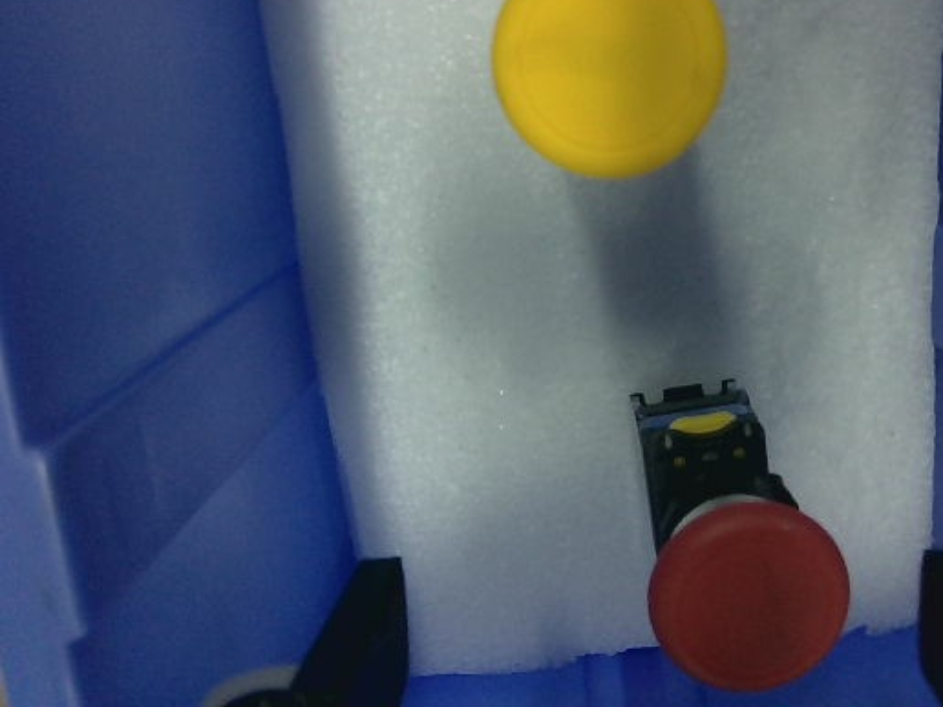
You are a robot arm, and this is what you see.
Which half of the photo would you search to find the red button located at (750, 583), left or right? Right.
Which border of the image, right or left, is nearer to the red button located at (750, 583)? Right.
